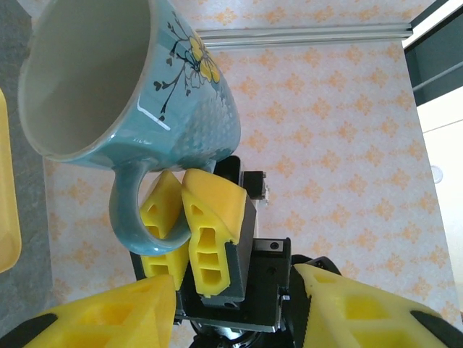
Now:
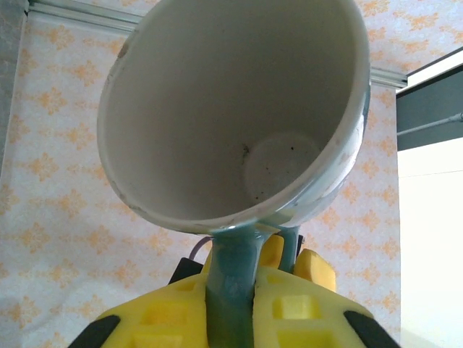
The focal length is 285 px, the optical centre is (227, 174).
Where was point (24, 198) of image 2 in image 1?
[70, 222]
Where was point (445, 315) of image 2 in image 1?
out of view
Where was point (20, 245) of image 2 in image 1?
[76, 263]
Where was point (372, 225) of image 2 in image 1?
[403, 183]
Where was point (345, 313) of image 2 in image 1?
on the gripper
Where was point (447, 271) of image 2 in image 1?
out of view
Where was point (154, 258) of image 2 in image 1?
hidden
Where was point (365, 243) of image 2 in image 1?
[399, 203]
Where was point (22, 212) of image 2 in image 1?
[71, 234]
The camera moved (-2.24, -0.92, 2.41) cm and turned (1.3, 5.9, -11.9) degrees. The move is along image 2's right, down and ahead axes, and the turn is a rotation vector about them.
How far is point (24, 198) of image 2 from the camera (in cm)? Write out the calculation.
Match in image 1: (70, 222)
Lens distortion: small
Corrected for the turn = (70, 222) rotated by (-1.3, -5.9, 11.9) degrees = (21, 193)
Parallax in y = 193 - 198 = -5 px, too small to triangulate
Depth by eye: about 56.5 cm
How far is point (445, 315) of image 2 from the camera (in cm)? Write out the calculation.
Match in image 1: out of view, so can't triangulate
Depth by eye: about 167.8 cm
